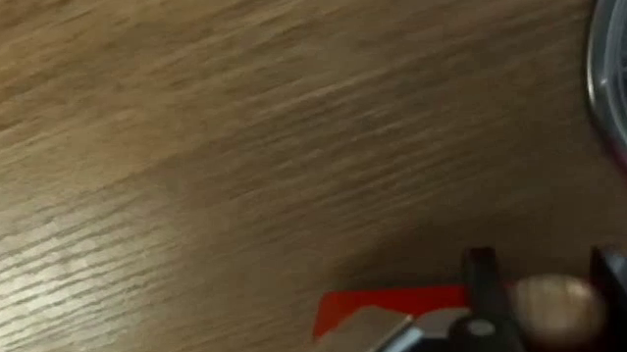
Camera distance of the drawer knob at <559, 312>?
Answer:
Roughly 14.0cm
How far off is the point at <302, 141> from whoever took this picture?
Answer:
Roughly 19.6cm
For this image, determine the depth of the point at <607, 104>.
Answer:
Roughly 17.6cm
